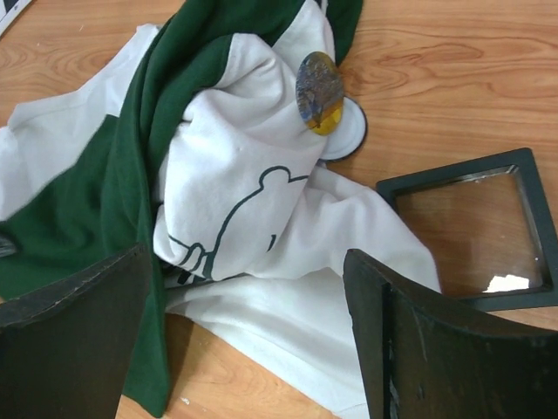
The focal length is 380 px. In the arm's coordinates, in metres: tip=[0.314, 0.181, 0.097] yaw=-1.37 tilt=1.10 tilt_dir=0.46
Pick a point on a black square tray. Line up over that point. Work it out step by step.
Black square tray: pixel (544, 227)
Where the gripper would land: (288, 255)
Gap right in the image: about 0.110 m
Gap up in the image: about 0.011 m
Image right, in the arm's axes = (cos(yaw), sin(yaw)) = (cos(-1.37), sin(-1.37)) = (0.199, -0.980)
Image up, in the arm's axes = (-sin(yaw), cos(yaw)) = (0.980, 0.199)
Move = gap right * image right + gap up * image up = 0.110 * (0.199, -0.980) + 0.011 * (0.980, 0.199) = (0.033, -0.106) m
Target = tip + move = (0.314, 0.181) + (0.033, -0.106) = (0.347, 0.075) m
Length of the move = sqrt(0.033^2 + (-0.106)^2) = 0.111 m
Lined up before moving (within 0.02 m)? 0.111 >= 0.02, so no
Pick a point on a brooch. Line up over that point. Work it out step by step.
Brooch: pixel (319, 92)
Where the gripper would land: (288, 255)
Gap right in the image: about 0.017 m
Gap up in the image: about 0.084 m
Image right, in the arm's axes = (cos(yaw), sin(yaw)) = (cos(-1.37), sin(-1.37)) = (0.199, -0.980)
Image up, in the arm's axes = (-sin(yaw), cos(yaw)) = (0.980, 0.199)
Move = gap right * image right + gap up * image up = 0.017 * (0.199, -0.980) + 0.084 * (0.980, 0.199) = (0.086, 0.000) m
Target = tip + move = (0.314, 0.181) + (0.086, 0.000) = (0.400, 0.181) m
Length of the move = sqrt(0.086^2 + 0.000^2) = 0.086 m
Lined up before moving (within 0.02 m)? 0.086 >= 0.02, so no
